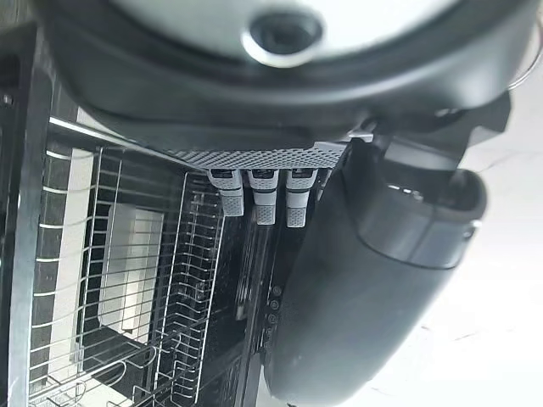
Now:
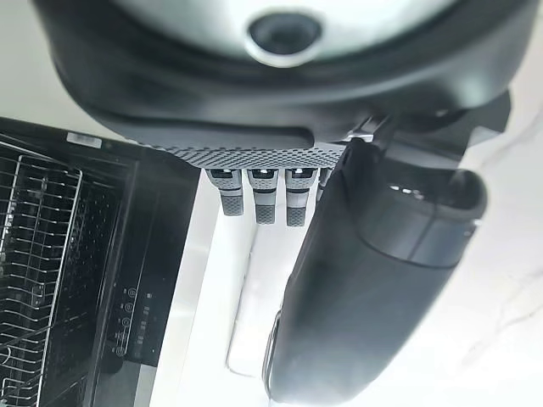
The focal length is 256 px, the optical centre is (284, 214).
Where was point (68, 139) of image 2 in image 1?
hidden
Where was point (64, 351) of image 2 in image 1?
[220, 341]
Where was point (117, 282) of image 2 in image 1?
[264, 281]
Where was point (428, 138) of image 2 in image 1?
on the gripper
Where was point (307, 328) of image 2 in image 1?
on the gripper
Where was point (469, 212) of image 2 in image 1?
on the gripper
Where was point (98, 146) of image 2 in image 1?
hidden
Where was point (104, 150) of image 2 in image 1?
hidden
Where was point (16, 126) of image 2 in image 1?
hidden
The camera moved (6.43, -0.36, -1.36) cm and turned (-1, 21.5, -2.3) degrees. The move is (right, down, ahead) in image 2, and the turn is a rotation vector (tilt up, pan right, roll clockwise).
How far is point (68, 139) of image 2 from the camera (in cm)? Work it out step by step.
Match in image 1: hidden, so can't triangulate
Depth: about 39.6 cm
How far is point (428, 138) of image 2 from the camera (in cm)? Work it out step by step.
Match in image 1: it moves with the camera, so can't triangulate
Depth: about 5.2 cm
